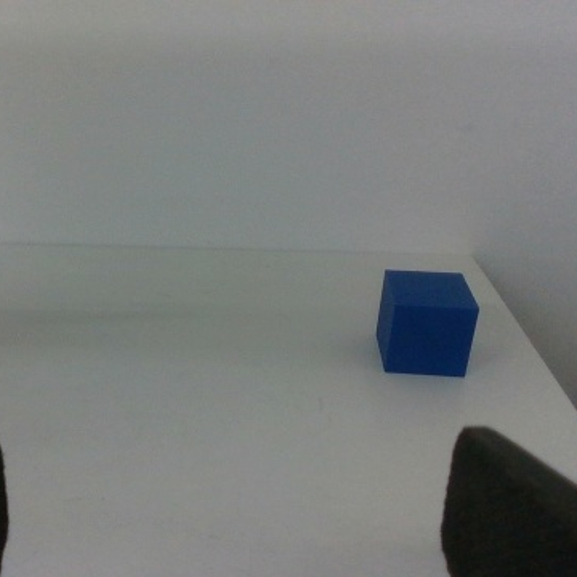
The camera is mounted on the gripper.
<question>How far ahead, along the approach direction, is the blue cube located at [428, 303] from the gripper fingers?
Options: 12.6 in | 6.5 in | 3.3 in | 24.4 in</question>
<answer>12.6 in</answer>
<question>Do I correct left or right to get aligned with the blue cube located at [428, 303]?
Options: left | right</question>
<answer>right</answer>
